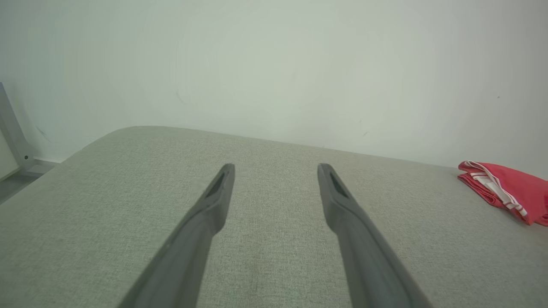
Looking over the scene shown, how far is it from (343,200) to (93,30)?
72.3 cm

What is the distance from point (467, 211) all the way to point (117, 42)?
0.850 metres

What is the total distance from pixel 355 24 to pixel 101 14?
0.634 meters

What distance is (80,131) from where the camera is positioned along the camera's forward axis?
2.061 feet

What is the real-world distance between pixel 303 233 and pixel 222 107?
1.496ft

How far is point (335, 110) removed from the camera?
0.612 metres

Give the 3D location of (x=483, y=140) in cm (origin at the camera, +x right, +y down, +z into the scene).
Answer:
(71.0, -2.4, 66.5)

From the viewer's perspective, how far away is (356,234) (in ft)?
0.219

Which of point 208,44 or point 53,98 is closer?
point 208,44

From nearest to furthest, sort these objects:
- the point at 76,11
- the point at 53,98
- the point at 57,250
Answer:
1. the point at 57,250
2. the point at 76,11
3. the point at 53,98

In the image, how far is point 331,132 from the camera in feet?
2.110

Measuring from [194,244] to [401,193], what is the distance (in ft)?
1.239

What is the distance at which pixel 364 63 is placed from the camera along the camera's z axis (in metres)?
0.555

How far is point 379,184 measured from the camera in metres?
0.365

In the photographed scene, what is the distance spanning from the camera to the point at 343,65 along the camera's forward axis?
55.5 cm

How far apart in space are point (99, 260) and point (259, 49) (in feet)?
1.700

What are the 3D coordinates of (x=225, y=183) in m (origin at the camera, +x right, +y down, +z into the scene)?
(-0.021, 0.016, 0.094)

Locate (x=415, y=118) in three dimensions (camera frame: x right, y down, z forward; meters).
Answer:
(0.439, -0.091, 0.627)

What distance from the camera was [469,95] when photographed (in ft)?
1.960

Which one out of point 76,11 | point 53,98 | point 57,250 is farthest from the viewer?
point 53,98

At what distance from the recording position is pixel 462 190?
0.409 meters

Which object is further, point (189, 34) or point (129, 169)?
point (189, 34)

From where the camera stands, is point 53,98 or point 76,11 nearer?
point 76,11
